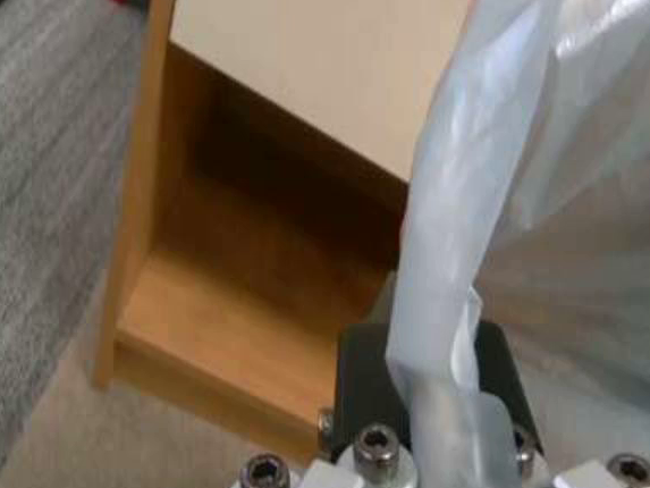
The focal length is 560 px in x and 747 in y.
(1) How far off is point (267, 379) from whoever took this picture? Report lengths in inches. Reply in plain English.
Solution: From where the picture was taken, point (267, 379) is about 19.4 inches away.
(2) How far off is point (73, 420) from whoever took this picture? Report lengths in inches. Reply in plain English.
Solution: From where the picture was taken, point (73, 420) is about 18.8 inches away.
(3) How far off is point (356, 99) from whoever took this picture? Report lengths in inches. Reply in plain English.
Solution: From where the picture was taken, point (356, 99) is about 13.2 inches away.
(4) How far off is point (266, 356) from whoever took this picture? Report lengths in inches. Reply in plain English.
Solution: From where the picture was taken, point (266, 356) is about 19.9 inches away.
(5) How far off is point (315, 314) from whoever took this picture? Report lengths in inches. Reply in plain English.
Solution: From where the picture was taken, point (315, 314) is about 22.1 inches away.
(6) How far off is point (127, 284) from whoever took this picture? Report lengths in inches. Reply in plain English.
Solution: From where the picture was taken, point (127, 284) is about 17.9 inches away.
